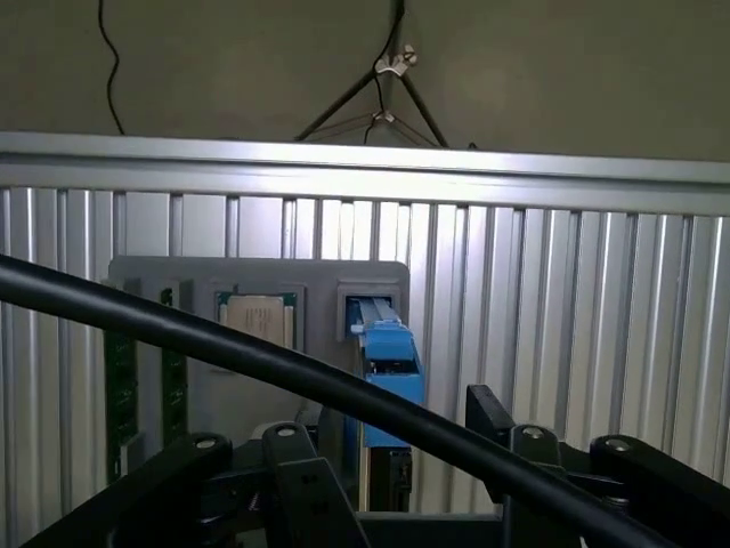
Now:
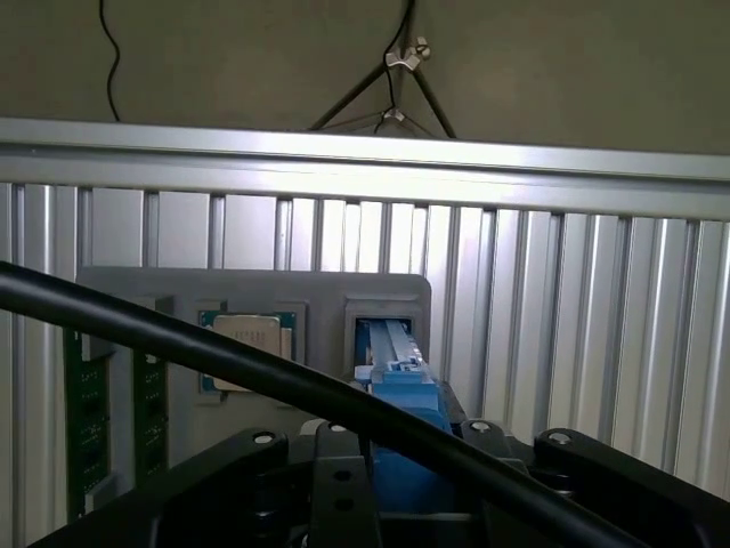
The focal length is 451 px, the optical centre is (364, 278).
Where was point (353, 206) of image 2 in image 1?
[347, 204]
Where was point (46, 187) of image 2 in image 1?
[85, 192]
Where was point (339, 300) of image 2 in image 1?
[332, 283]
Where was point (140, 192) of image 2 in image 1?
[167, 195]
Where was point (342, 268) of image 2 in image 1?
[339, 256]
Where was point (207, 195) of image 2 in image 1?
[223, 197]
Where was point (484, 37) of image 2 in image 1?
[469, 42]
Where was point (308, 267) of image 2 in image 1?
[310, 256]
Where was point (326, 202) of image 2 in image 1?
[325, 202]
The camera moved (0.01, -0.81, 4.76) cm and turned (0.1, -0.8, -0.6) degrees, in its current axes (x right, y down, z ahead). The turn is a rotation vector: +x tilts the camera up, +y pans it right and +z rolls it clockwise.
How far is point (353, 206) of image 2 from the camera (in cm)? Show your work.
Match in image 1: (347, 204)
Lens distortion: small
Without the rotation = (347, 204) rotated by (-0.1, 0.8, 0.6) degrees = (354, 205)
Parallax in x = 354 - 353 = 1 px, too small to triangulate
Estimated depth ≈ 26.4 cm
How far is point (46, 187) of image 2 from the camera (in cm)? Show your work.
Match in image 1: (85, 192)
Lens distortion: small
Without the rotation = (85, 192) rotated by (-0.1, 0.8, 0.6) degrees = (95, 191)
Parallax in x = 95 - 46 = 49 px
Pixels from centre = 95 - 364 = -269 px
Depth = (focal length * move right - pixels from centre * move ahead) / parallax = (451 * 0.01 - (-269) * 4.76) / 49 = (4.51 - (-1280.44)) / 49 = 1284.95 / 49 = 26.2 cm
